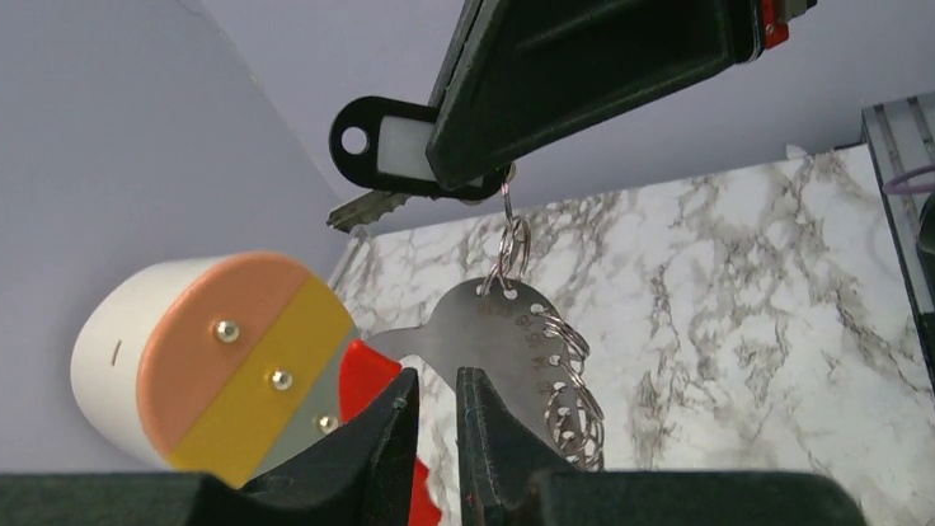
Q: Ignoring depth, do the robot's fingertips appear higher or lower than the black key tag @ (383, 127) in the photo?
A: lower
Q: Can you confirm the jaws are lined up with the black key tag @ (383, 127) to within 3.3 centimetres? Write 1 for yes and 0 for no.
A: 0
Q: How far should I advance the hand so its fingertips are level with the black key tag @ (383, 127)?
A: 39 millimetres
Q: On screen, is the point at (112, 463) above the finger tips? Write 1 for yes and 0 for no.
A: 0
